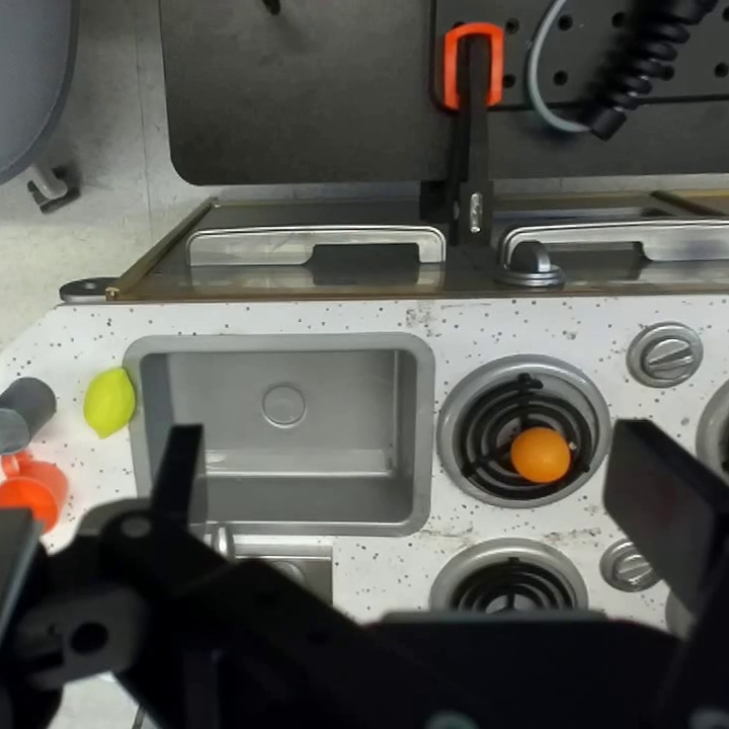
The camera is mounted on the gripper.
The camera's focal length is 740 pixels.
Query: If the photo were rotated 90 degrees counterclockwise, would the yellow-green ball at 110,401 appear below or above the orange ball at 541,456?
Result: Below.
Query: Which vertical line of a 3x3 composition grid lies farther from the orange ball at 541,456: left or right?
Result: Left.
